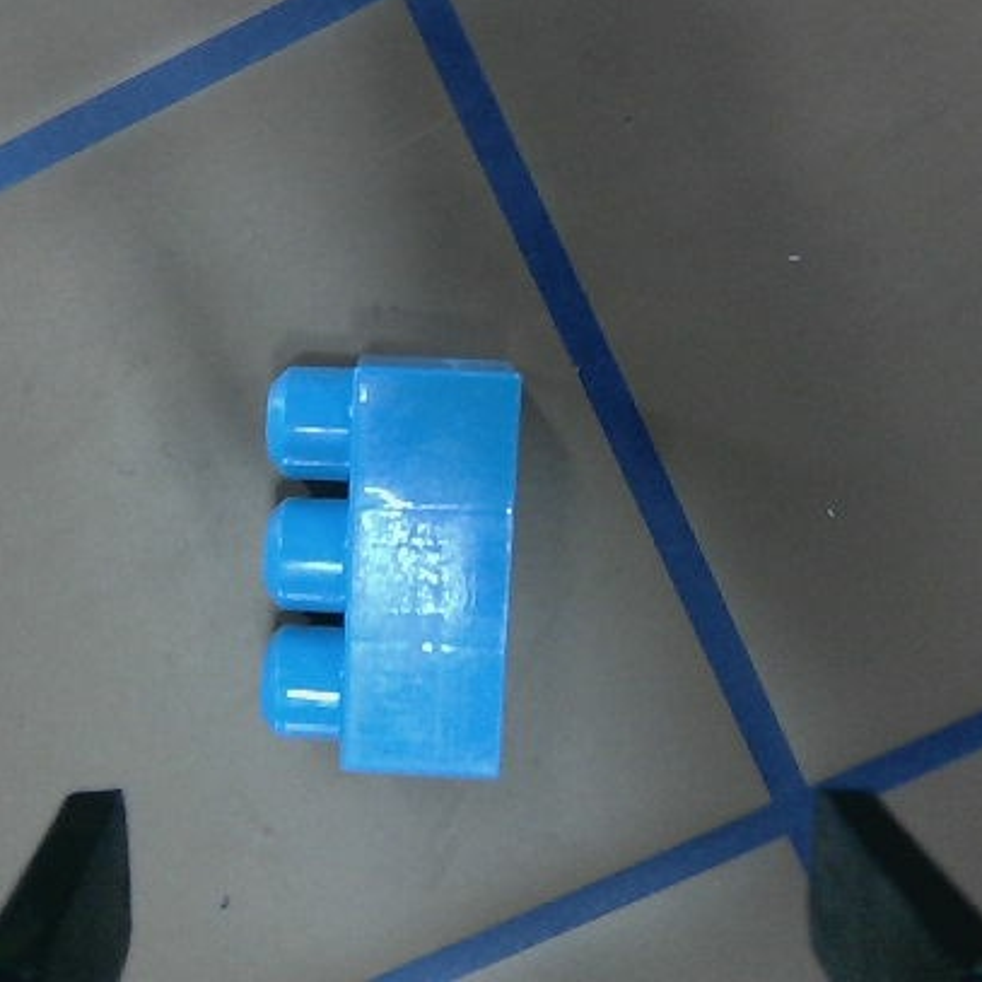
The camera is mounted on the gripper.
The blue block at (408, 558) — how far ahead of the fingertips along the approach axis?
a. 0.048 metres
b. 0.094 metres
b
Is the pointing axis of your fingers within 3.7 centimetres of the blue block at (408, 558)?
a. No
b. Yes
b
